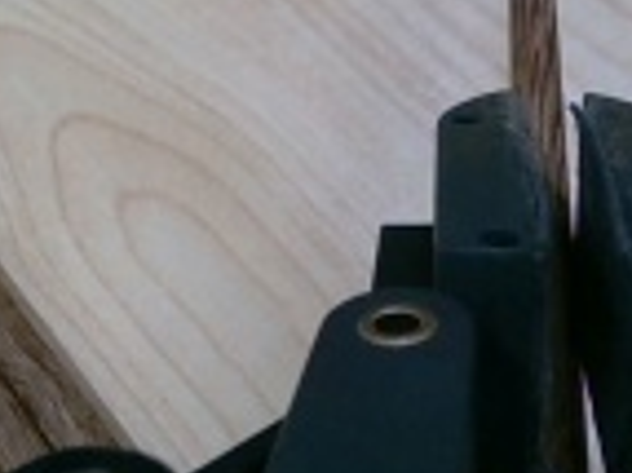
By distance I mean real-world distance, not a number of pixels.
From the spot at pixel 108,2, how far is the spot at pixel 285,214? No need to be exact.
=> 63 millimetres
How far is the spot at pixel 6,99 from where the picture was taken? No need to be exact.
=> 186 millimetres
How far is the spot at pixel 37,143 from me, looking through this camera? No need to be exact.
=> 180 millimetres
